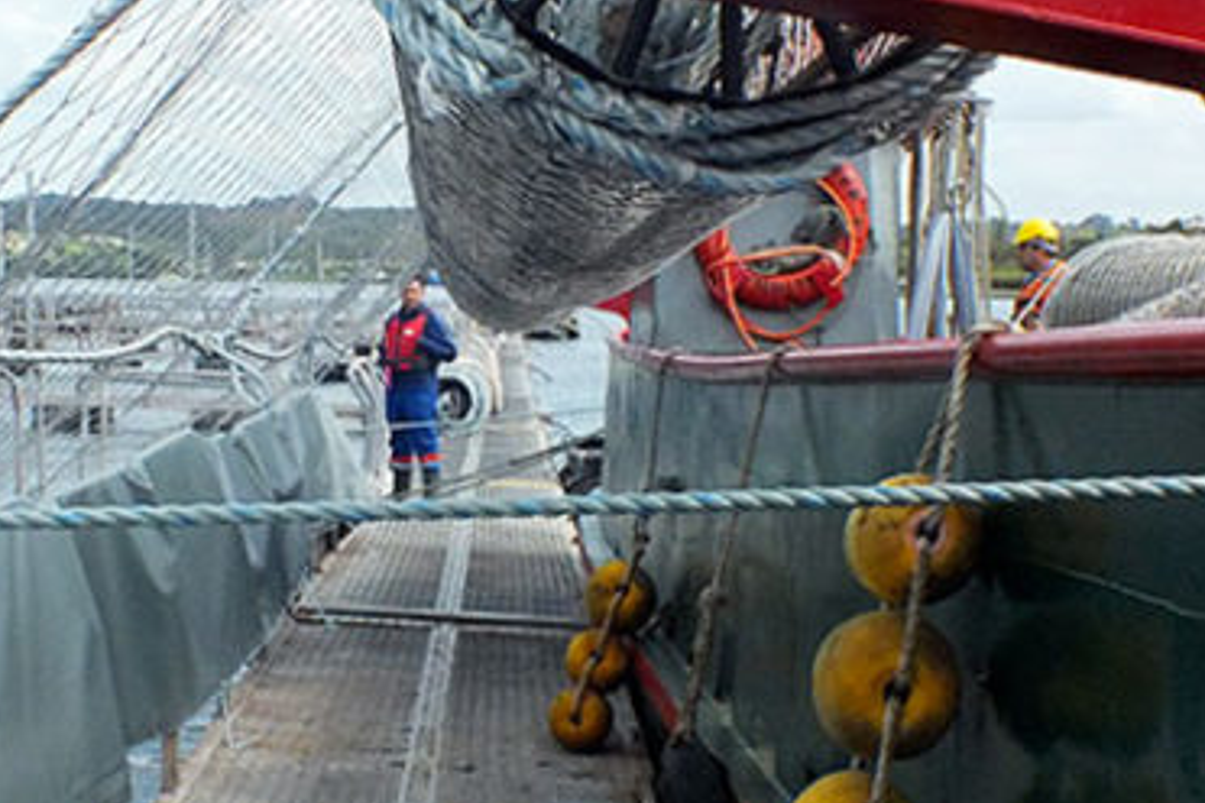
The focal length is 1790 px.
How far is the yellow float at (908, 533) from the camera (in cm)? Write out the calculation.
Opposite edges: (844, 539), (978, 539)
Physical size ~ 25.9 cm
Apparent size = 978 - 844 = 134 px
Distance from the camera = focal length * physical size / apparent size = 1790 * 25.9 / 134 = 346.0 cm
